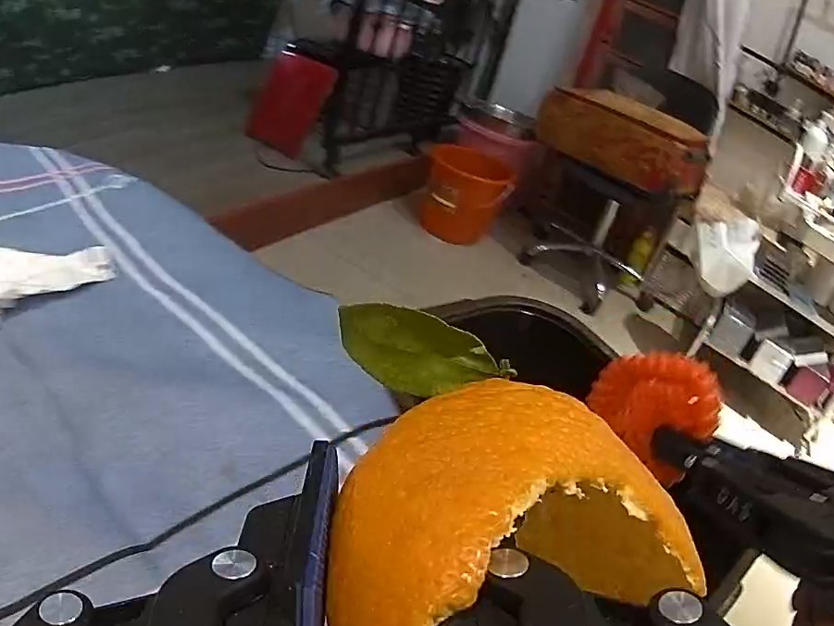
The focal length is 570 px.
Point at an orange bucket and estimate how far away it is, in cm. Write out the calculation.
Location: (468, 189)
Edges: (427, 189), (504, 202)
Span in pixels = √((504 − 427)² + (202 − 189)²) = 78 px
Actual span ≈ 25.5 cm
Distance from the camera = focal length × actual span / span in pixels = 570 × 25.5 / 78 = 186.3 cm
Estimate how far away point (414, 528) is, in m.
0.081
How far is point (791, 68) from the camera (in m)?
1.472
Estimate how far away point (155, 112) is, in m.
1.913
